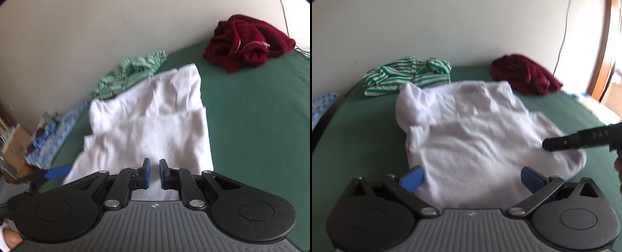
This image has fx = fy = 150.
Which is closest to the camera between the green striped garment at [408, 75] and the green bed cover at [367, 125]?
green bed cover
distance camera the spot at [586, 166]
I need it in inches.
7.8
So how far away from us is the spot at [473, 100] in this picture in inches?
12.1
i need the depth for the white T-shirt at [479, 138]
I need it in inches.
8.1
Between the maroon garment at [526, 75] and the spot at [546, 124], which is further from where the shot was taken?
maroon garment at [526, 75]
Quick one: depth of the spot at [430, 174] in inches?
5.8
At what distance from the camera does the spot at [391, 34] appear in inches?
18.1
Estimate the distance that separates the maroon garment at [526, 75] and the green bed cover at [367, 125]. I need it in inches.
18.6
